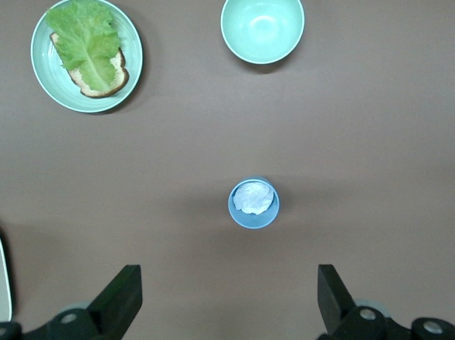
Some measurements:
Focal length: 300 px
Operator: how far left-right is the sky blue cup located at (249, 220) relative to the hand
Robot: Right 10 mm
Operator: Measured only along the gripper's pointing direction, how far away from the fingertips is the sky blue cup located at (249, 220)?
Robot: 352 mm
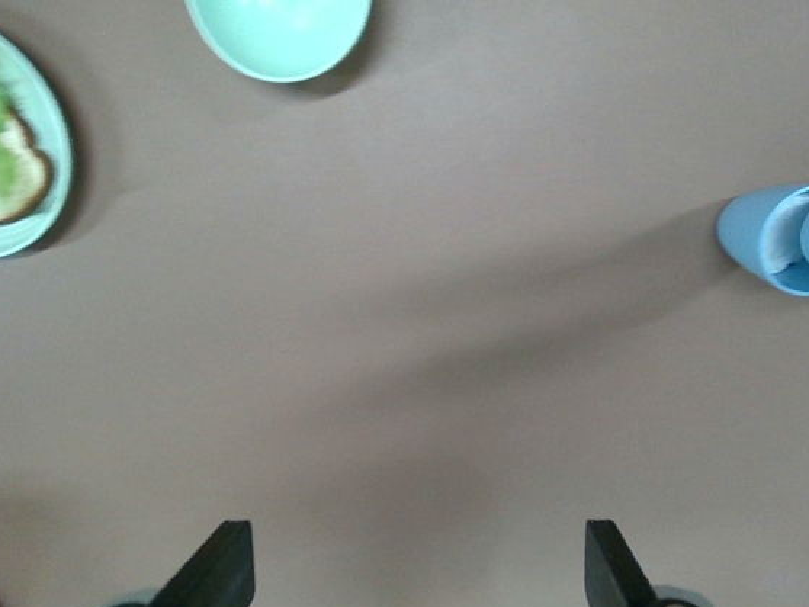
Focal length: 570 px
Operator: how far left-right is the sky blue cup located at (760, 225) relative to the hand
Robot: Right 228 mm
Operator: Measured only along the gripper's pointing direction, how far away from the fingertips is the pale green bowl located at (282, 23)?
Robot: 307 mm
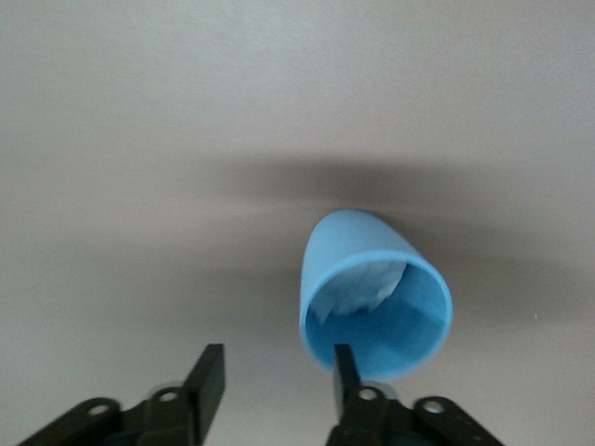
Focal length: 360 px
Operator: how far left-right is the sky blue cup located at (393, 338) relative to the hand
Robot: Right 70 mm
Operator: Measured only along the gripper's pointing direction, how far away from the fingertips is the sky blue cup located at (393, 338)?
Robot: 66 mm
